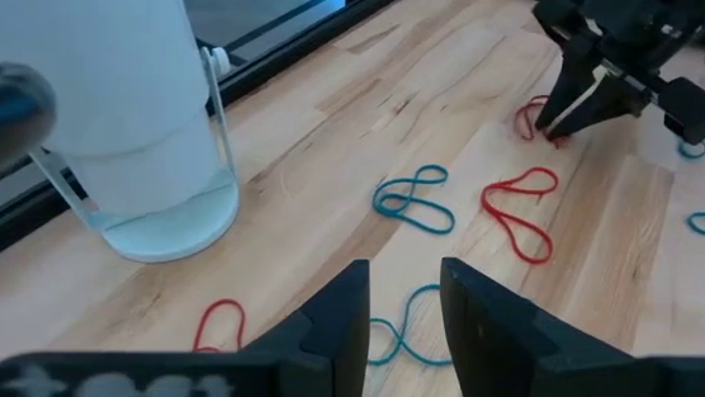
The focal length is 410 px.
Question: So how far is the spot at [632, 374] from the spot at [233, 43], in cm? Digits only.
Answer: 236.5

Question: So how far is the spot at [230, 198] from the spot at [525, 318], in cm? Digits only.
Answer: 29.0

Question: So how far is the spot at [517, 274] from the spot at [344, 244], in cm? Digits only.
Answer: 12.9

